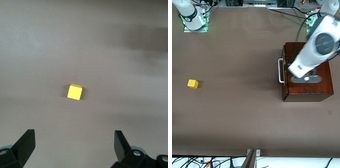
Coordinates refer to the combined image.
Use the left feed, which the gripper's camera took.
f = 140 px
[request] lateral offset of the block seen at (75, 92) from the gripper fingers?
[reply] I'd say 0.024 meters left.
[request] how far till the fingertips are even with the block seen at (75, 92)
[reply] Something like 0.372 meters.
